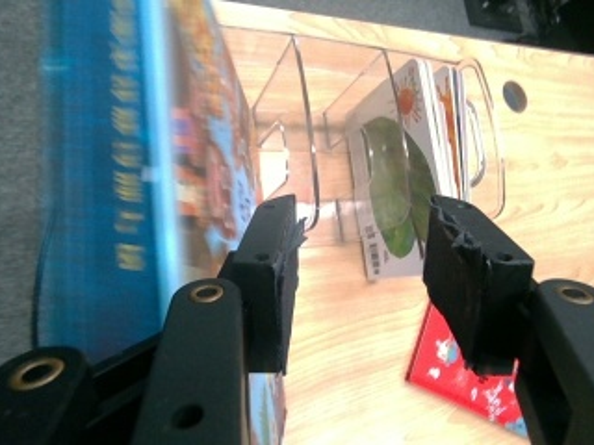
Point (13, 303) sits 858 mm from the camera.
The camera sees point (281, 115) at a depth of 422 mm.
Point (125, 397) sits 64 mm from the camera.
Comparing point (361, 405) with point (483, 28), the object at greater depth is point (483, 28).
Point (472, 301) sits 79 mm from the camera.
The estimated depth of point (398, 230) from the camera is 359 mm.
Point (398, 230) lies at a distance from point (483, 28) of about 1561 mm.
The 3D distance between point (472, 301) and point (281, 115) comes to 370 mm.
